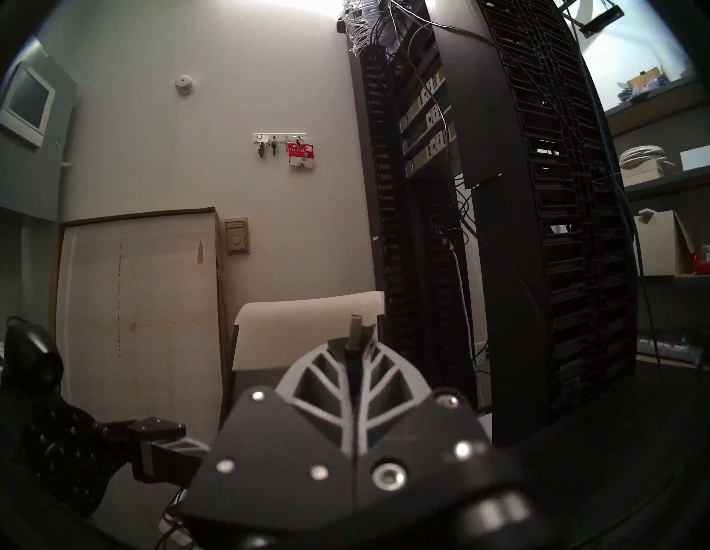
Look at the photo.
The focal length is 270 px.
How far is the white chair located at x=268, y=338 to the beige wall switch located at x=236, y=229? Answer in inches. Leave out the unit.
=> 17.6
